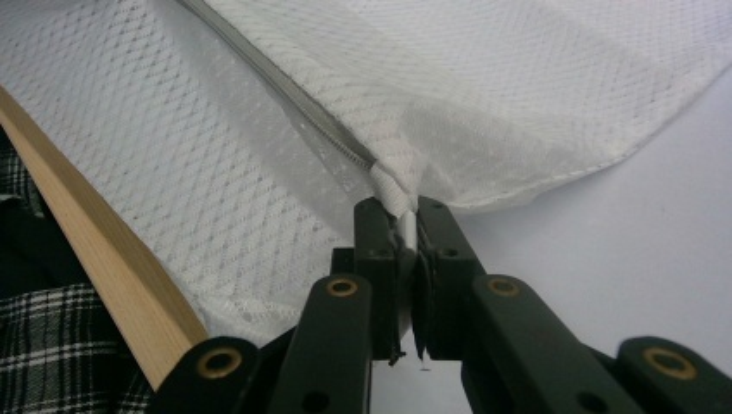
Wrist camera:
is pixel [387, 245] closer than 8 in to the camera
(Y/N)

Y

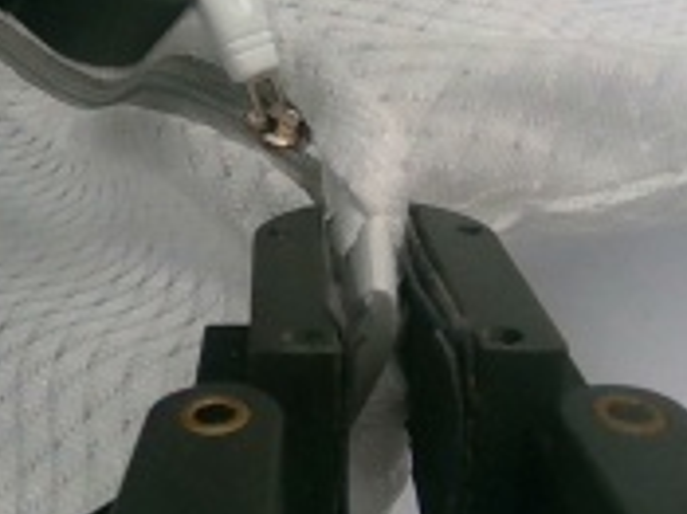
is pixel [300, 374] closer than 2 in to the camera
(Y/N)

N

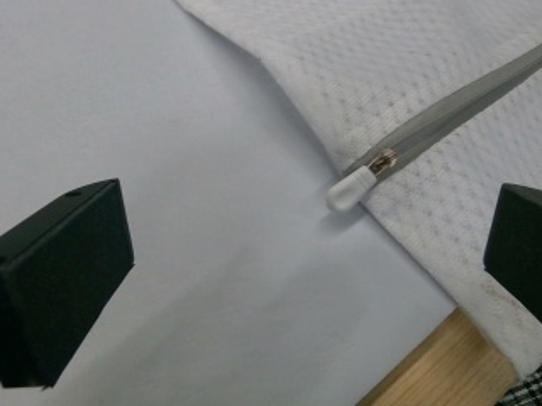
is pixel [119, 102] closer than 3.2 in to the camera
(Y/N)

N

